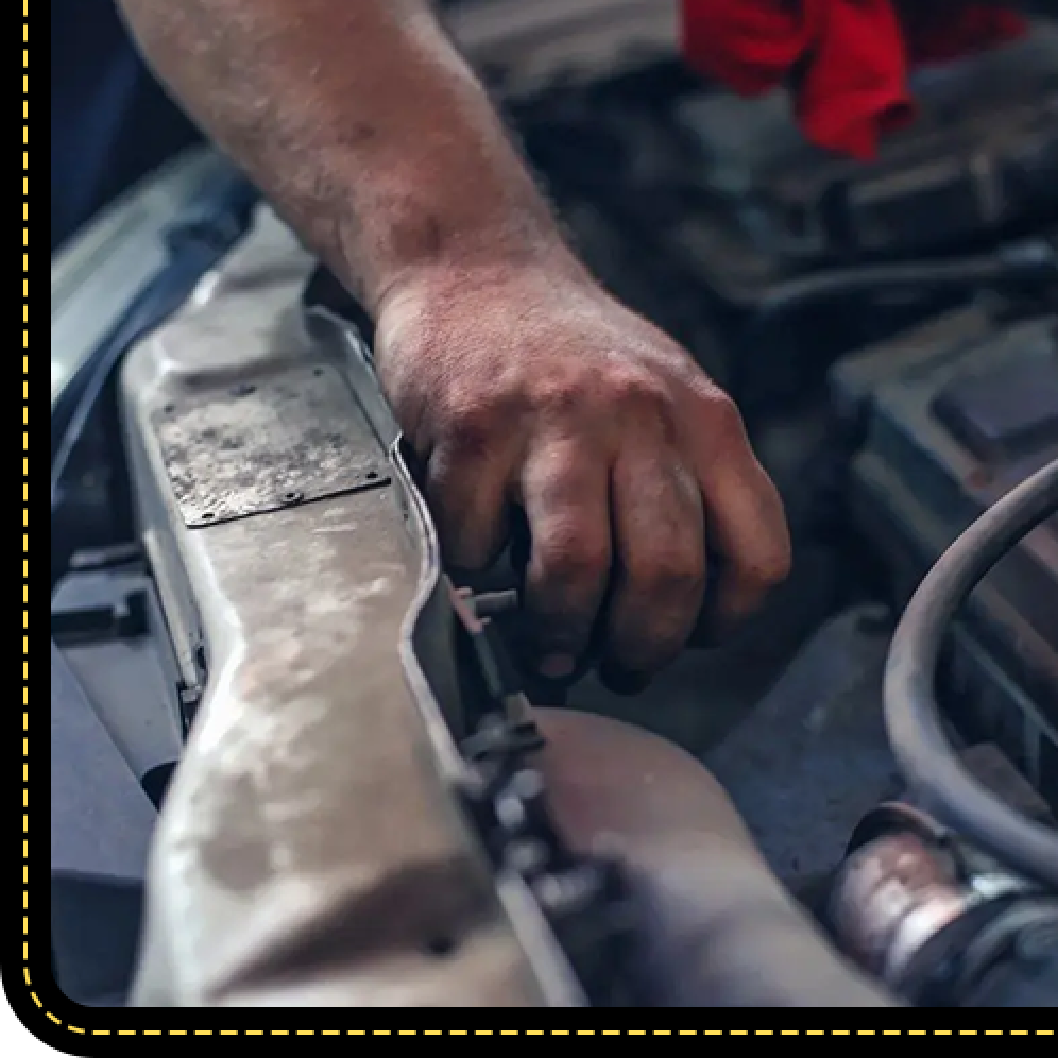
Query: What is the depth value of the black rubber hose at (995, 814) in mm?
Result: 627
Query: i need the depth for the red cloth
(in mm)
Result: 939
